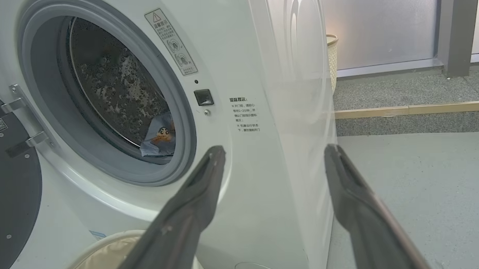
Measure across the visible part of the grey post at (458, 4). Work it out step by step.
Physical size ≈ 12.9 cm
Edges: (438, 3), (477, 5)
Apparent size = √((477 − 438)² + (5 − 3)²) = 39 px
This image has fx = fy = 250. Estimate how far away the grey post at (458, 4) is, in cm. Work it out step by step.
Distance = focal length × physical size ÷ apparent size = 250 × 12.9 ÷ 39 = 82.7 cm
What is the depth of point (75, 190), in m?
0.51
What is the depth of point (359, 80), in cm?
107.8
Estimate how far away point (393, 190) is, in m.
0.68
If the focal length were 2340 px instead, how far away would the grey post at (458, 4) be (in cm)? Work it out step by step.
Distance = focal length × physical size ÷ apparent size = 2340 × 12.9 ÷ 39 = 774.0 cm
